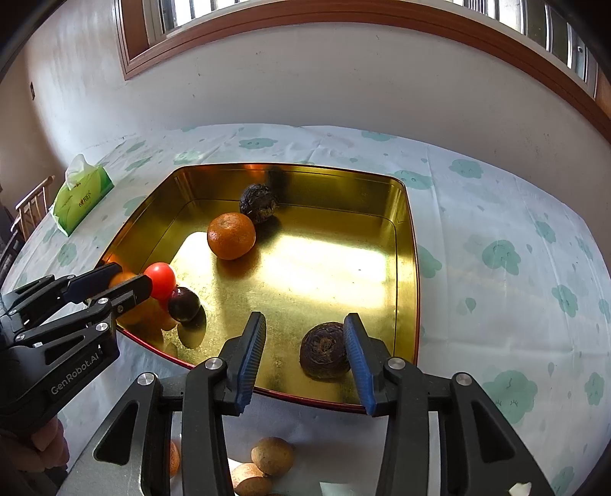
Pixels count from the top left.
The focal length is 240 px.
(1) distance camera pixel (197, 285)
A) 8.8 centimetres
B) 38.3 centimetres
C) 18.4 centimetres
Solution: C)
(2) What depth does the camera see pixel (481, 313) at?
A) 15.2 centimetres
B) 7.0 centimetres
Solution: A)
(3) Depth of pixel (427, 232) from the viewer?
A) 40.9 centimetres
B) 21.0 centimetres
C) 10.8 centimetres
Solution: B)
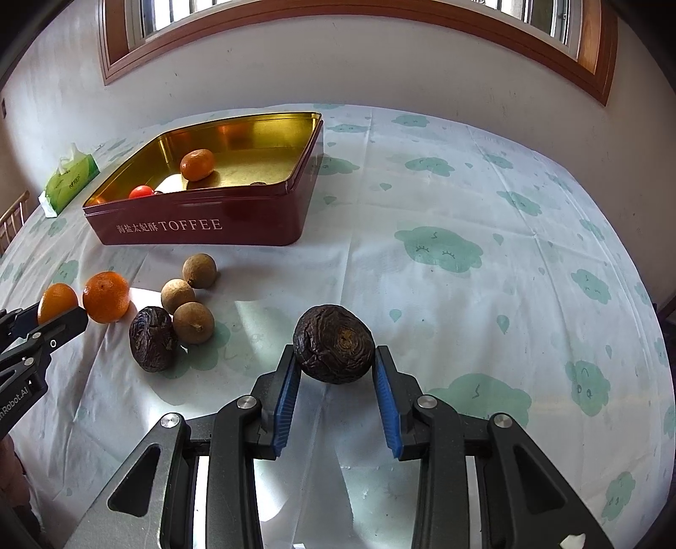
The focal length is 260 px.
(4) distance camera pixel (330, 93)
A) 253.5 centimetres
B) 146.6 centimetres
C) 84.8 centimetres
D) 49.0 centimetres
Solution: D)
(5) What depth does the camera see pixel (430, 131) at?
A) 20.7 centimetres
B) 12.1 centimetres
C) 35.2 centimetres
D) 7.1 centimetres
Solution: C)
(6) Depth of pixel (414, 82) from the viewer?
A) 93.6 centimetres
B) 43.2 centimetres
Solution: B)
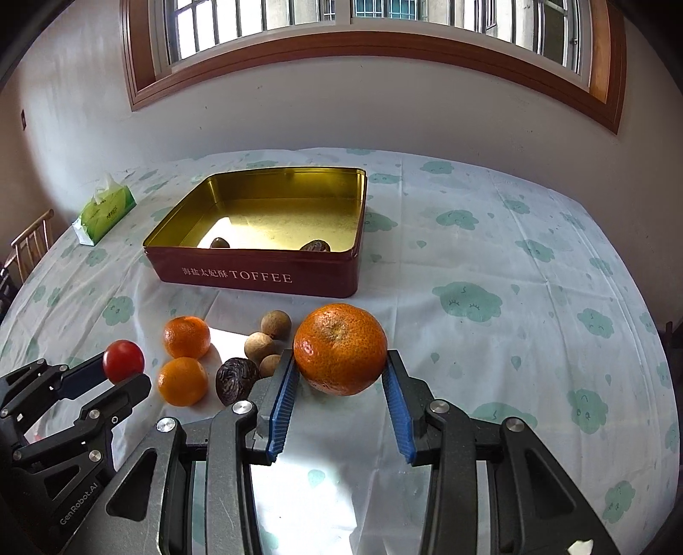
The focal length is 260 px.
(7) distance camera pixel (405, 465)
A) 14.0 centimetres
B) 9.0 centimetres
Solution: A)
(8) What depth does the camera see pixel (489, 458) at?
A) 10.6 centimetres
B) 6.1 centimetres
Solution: B)
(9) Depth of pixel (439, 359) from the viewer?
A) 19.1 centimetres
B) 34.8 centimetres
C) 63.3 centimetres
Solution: A)
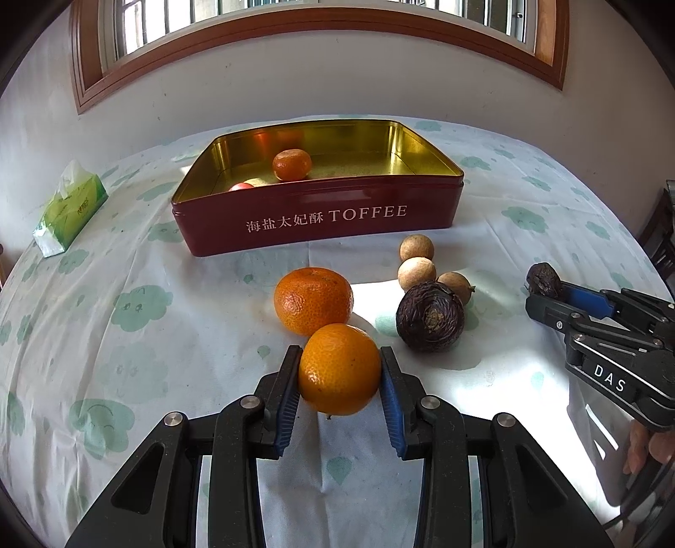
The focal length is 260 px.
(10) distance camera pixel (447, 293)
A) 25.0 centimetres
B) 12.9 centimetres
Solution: B)
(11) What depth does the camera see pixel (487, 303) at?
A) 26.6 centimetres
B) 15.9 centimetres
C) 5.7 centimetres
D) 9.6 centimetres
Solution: B)
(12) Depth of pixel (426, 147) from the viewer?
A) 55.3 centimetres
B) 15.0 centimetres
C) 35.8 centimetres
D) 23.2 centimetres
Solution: D)
